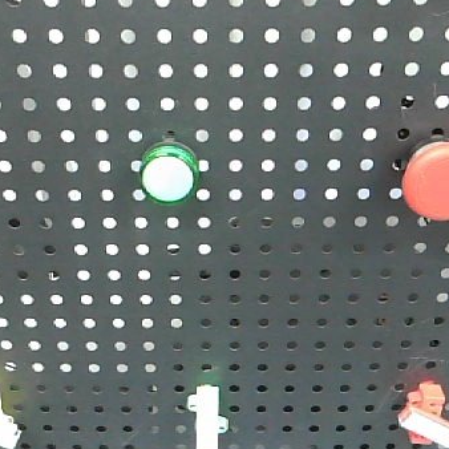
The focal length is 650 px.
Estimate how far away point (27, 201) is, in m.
0.322
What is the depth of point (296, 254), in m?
0.337
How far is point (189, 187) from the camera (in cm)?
30.5
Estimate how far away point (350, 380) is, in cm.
37.5
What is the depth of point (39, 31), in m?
0.285
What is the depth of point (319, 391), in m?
0.379
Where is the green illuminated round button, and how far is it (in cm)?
(169, 172), 30.2 cm
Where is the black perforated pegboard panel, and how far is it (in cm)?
(120, 190), 32.0 cm
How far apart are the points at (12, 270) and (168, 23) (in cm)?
15.4
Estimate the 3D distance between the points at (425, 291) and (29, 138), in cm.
21.8
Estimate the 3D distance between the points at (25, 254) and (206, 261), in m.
0.093
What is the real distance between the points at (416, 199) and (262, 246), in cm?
8.1
